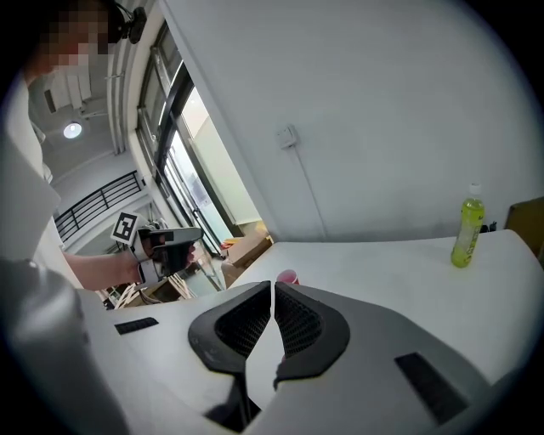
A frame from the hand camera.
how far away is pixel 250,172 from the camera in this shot 692 millimeters
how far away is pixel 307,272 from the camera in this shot 458 millimeters
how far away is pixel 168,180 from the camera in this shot 2188 millimeters
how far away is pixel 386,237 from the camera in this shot 477 millimeters
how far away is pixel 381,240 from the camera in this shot 496 millimeters
